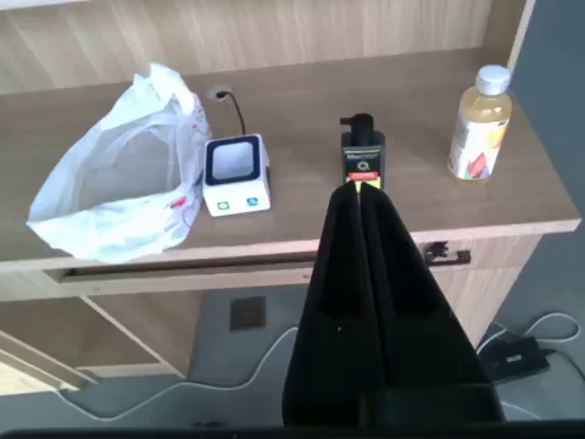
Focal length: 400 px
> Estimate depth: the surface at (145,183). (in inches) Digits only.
27.0
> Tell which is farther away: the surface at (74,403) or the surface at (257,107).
surface at (74,403)
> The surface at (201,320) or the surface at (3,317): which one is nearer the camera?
surface at (3,317)
